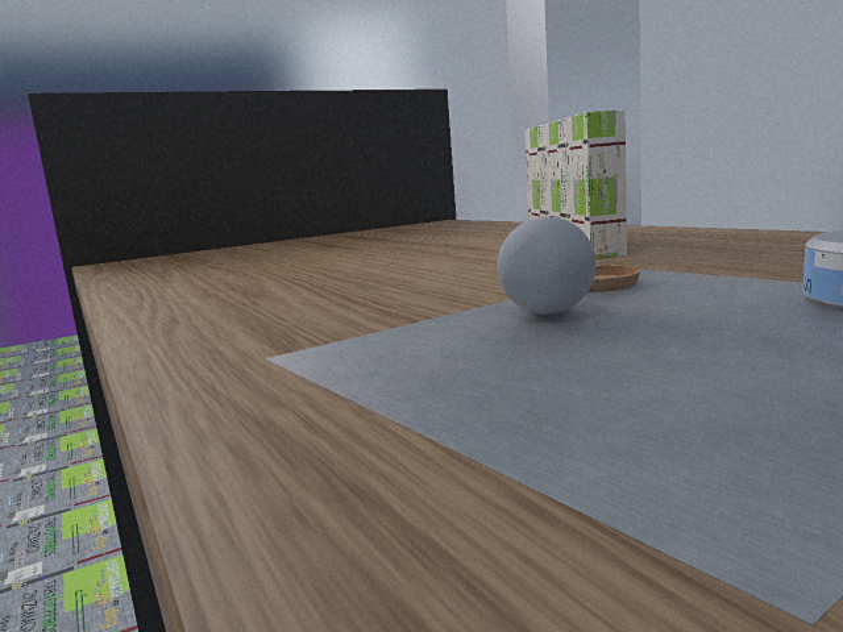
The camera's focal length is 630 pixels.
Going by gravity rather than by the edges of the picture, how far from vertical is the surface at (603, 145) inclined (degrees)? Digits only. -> 0
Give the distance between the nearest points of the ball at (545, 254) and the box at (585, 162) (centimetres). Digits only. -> 18.5
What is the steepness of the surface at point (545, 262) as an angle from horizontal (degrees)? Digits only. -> 78
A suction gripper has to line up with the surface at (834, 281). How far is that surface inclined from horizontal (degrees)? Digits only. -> 90
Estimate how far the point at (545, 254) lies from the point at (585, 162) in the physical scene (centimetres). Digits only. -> 25.0
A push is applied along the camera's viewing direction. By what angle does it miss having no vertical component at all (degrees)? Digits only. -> 12
